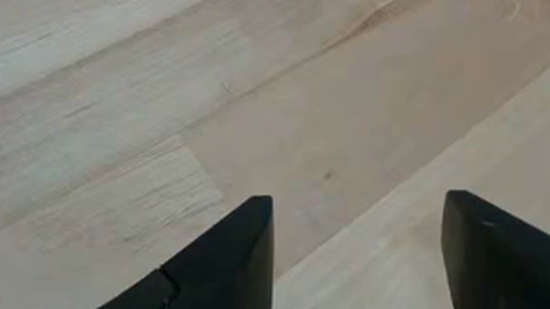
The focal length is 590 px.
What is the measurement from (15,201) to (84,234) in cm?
1.7

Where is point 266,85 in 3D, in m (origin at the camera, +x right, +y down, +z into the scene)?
(-0.002, -0.020, 0.169)

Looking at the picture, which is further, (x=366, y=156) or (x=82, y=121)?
(x=366, y=156)

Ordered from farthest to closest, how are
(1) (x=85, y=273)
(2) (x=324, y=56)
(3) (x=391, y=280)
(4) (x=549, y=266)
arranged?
1. (2) (x=324, y=56)
2. (3) (x=391, y=280)
3. (1) (x=85, y=273)
4. (4) (x=549, y=266)

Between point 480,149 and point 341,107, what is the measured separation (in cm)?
4.8

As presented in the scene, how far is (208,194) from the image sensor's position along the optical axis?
0.152 metres

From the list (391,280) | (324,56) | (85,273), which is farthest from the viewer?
(324,56)

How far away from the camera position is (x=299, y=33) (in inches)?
7.09

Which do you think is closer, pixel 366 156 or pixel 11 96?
pixel 11 96

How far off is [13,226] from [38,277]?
13mm

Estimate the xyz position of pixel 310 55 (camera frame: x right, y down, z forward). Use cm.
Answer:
(1.1, -3.1, 17.8)

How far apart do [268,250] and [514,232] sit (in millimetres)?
37

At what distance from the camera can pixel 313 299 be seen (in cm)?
14.9

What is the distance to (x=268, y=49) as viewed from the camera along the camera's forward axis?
174 mm

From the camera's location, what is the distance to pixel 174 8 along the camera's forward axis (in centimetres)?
17.0

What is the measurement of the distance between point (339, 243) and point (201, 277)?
8.8 centimetres

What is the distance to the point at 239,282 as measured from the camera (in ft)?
0.244

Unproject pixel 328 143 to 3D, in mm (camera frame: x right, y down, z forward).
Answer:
(15, -3, 168)

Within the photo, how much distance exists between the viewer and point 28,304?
130 mm

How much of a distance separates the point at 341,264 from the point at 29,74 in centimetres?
9.3

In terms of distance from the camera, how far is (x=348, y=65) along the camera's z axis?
18.1 centimetres

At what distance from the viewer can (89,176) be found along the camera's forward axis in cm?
14.4
